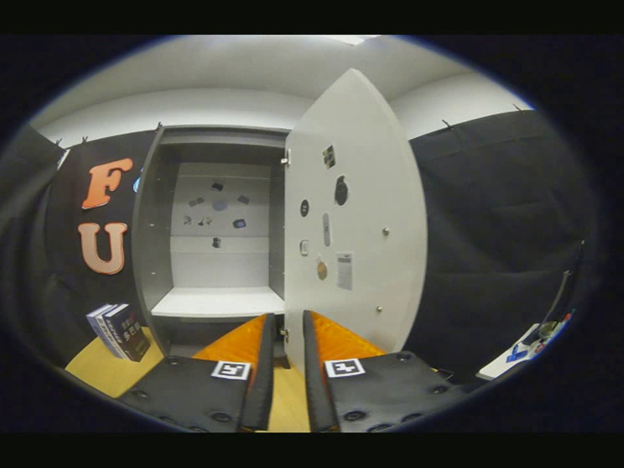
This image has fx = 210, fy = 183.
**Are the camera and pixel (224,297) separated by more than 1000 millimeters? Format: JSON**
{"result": false}

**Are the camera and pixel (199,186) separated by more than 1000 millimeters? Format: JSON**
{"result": false}

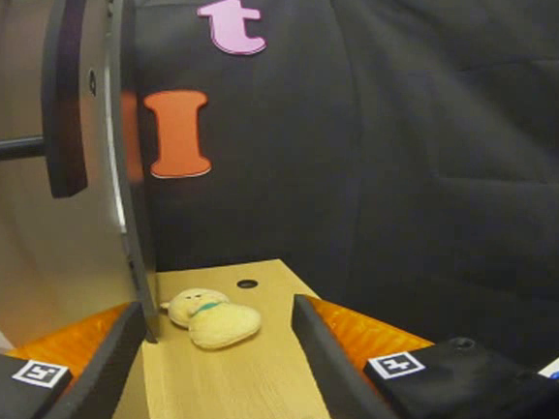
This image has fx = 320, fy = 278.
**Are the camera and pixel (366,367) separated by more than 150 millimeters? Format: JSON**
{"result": false}

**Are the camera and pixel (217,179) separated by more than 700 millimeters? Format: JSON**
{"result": true}

